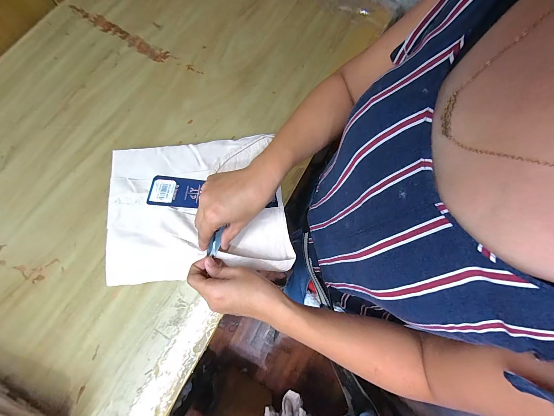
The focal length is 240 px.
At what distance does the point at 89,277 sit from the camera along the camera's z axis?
361mm

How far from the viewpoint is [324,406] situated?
1.002m

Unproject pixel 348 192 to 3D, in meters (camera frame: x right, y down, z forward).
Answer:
(0.077, -0.016, 0.263)

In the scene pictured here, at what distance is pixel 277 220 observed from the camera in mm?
356

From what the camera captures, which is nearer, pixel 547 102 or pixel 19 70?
pixel 547 102

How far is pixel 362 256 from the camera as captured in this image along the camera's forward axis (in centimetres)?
22.2

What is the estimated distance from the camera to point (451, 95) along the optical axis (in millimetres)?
170

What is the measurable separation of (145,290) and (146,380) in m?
0.116

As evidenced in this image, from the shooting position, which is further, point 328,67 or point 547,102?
point 328,67

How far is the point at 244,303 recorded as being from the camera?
0.267 m

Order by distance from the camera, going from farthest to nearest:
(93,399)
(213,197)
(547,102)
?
(93,399)
(213,197)
(547,102)

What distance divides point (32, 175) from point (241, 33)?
453 mm

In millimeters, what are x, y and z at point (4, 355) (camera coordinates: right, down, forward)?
(-369, 199, 331)

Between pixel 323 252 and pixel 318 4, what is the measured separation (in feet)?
1.739

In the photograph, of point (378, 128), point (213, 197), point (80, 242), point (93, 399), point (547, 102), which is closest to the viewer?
point (547, 102)

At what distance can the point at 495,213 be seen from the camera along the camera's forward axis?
0.473 ft

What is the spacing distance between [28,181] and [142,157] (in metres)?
0.201

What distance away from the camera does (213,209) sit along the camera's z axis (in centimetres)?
26.0

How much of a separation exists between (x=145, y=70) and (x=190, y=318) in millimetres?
455

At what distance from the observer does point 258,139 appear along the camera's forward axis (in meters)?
0.388

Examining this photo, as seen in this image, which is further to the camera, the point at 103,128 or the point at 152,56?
the point at 152,56

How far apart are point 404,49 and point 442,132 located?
0.118 metres

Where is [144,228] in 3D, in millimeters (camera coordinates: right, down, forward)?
(-187, 29, 345)
